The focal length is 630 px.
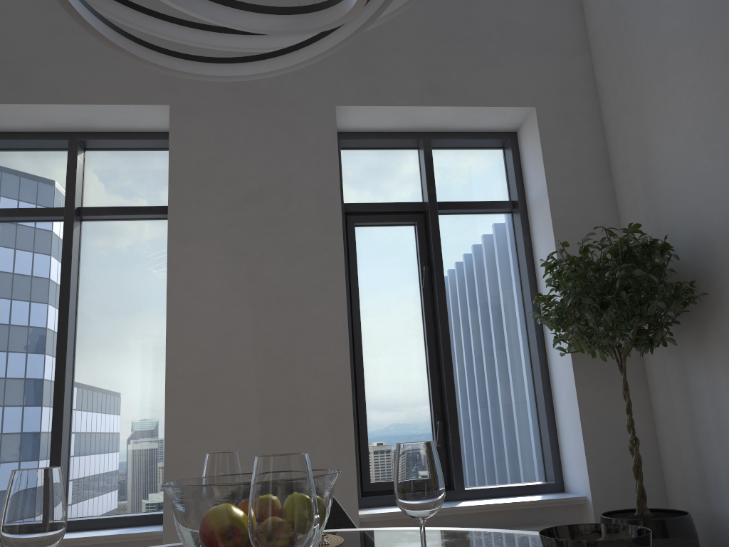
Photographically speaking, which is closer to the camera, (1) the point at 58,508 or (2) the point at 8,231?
(1) the point at 58,508

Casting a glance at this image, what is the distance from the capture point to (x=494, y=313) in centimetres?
420

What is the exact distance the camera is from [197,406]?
11.1ft

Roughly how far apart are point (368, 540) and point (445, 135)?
3.32 metres

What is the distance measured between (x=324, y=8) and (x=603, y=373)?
297 cm

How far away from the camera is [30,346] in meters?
3.78

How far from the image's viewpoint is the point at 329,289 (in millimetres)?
3620

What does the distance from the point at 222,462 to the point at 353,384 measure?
102 inches

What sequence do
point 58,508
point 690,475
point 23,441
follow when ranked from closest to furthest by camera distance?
point 58,508 < point 690,475 < point 23,441

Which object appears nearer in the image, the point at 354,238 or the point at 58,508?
the point at 58,508

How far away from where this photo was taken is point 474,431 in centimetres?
398

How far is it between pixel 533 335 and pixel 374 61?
2041 millimetres

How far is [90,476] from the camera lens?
364 centimetres

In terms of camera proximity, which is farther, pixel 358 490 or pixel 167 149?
pixel 167 149

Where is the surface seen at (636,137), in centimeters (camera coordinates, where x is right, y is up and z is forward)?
(162, 81, 376)

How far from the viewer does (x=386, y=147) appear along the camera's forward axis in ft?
14.4

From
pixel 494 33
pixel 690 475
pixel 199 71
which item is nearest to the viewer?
pixel 199 71

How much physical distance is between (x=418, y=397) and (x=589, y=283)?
1.36m

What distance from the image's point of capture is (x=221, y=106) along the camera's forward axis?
12.6 ft

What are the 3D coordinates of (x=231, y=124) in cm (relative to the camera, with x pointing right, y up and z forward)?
(-80, 89, 381)

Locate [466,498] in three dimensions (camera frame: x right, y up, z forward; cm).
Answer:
(61, -134, 375)

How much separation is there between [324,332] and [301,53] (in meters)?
2.17

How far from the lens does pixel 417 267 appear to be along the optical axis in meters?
4.21
